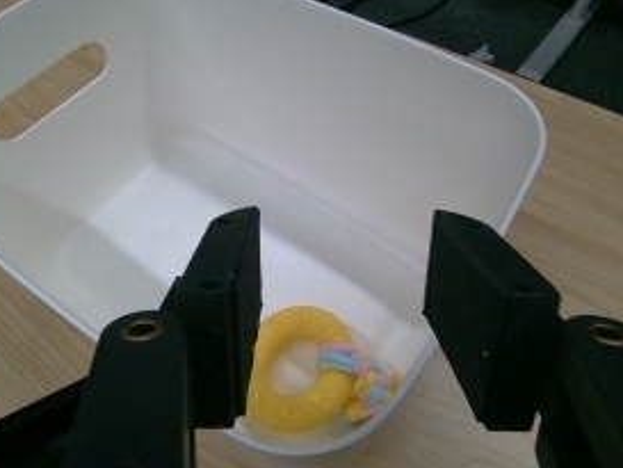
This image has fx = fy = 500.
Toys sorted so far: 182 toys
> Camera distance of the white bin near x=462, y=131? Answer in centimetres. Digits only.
24.6
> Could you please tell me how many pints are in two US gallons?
There are 16 US pints in two US gallons.
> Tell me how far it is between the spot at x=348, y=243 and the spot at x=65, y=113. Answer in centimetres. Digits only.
19.8
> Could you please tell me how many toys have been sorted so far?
So far, 182 toys have been sorted.
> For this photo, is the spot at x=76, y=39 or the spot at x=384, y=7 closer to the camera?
spot at x=76, y=39
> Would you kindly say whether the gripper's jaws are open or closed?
They are open.
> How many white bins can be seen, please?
There is one white bin.
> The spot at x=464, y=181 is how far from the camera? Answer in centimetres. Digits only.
26.4
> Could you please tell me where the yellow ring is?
The yellow ring is inside the white bin.
